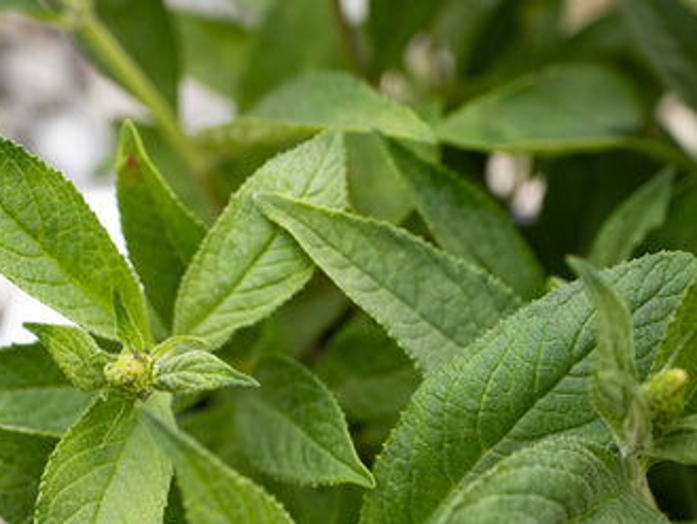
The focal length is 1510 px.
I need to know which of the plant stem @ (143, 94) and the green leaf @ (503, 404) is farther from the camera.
the plant stem
